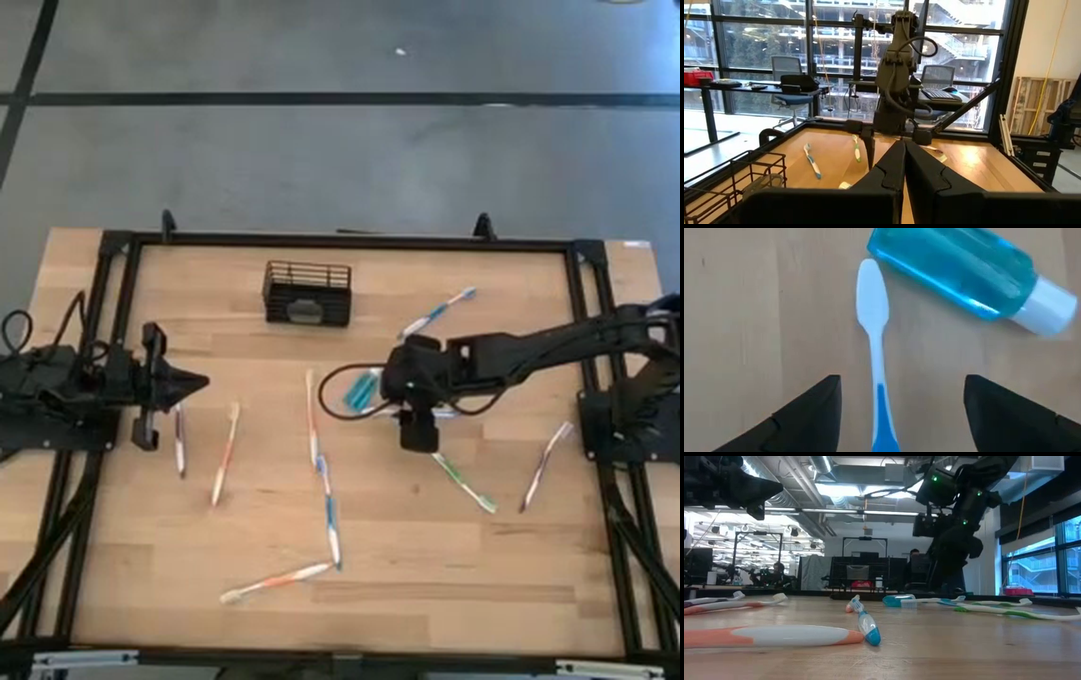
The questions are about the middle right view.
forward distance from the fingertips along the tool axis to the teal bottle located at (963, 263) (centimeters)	3.9
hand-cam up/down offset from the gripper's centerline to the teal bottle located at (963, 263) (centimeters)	3.7 up
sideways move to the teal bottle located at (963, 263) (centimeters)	2.5 right
